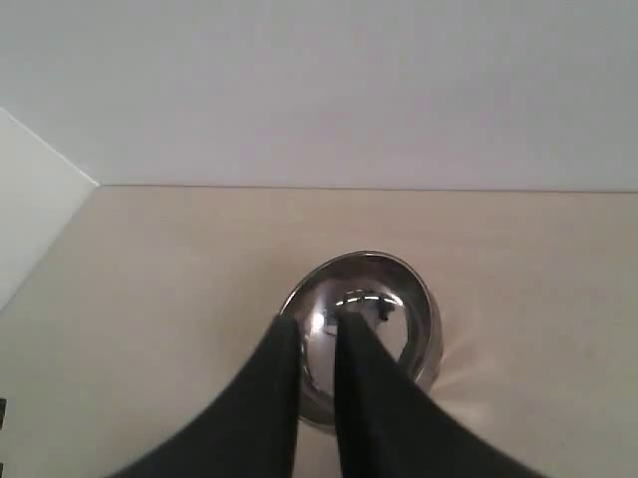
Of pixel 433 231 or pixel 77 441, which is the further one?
pixel 77 441

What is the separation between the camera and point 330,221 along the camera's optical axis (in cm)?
53.4

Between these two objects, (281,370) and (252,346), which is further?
(252,346)

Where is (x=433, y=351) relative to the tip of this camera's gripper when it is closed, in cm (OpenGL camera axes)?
(7.8, -5.7, -21.0)

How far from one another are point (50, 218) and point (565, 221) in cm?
79.8

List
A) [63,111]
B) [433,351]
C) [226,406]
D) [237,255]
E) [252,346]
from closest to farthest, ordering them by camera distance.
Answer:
[226,406] < [433,351] < [252,346] < [237,255] < [63,111]

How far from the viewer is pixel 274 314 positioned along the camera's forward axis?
495 millimetres

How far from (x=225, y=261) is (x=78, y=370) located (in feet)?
0.75

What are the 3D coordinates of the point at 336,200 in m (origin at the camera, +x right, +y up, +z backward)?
(0.021, 0.021, -0.550)

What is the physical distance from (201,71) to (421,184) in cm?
23.6

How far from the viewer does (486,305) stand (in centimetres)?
38.7

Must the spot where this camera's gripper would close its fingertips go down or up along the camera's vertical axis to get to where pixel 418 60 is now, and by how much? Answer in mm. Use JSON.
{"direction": "up", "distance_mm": 144}

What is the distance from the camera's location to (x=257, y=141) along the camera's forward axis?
534mm

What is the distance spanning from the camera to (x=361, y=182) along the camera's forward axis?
1.727 feet

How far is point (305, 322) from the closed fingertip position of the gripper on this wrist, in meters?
0.30

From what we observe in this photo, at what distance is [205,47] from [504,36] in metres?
0.25

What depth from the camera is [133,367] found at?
1.836ft

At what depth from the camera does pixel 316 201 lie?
22.33 inches

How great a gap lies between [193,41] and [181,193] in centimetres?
34.8

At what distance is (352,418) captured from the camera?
87 mm

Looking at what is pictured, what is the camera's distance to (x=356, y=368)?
0.294 feet

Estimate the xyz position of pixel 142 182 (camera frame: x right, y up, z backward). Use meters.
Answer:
(-0.283, 0.058, -0.794)

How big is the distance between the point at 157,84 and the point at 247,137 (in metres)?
0.11

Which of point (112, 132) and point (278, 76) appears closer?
point (278, 76)

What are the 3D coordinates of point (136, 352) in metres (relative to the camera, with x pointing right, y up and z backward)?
(-0.210, -0.154, -0.573)

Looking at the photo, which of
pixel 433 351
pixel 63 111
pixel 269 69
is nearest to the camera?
pixel 433 351

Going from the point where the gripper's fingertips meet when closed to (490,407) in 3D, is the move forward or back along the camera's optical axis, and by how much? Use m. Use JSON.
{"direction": "forward", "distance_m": 0.221}
